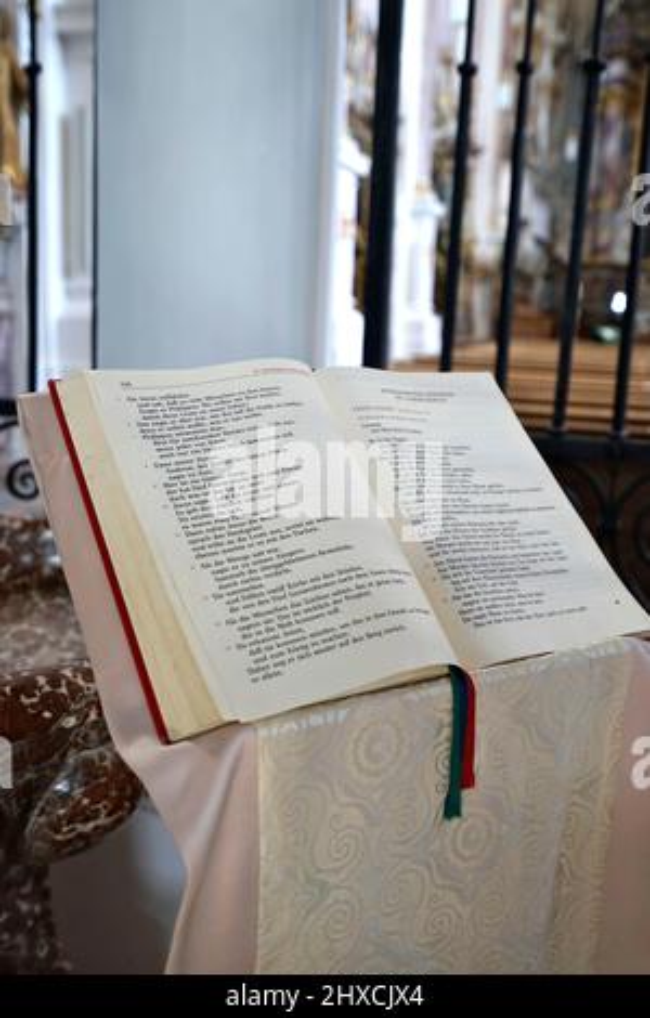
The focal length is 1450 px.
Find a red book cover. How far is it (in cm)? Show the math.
Position in the image: (111, 568)
Opposite edges: (50, 382), (167, 741)
Size in the image = sqrt((167 - 50)**2 + (741 - 382)**2) = 378 px
True size ~ 25.5 cm
Depth = focal length * true size / size in the image = 1450 * 25.5 / 378 = 97.8 cm
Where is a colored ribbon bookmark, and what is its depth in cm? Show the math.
Position in the image: (460, 739)
Opposite edges: (456, 817), (462, 670)
Size in the image = sqrt((462 - 456)**2 + (817 - 670)**2) = 147 px
True size ~ 10.4 cm
Depth = focal length * true size / size in the image = 1450 * 10.4 / 147 = 102.6 cm
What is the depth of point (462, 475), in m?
1.168
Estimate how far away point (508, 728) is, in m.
1.069
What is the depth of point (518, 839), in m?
1.089
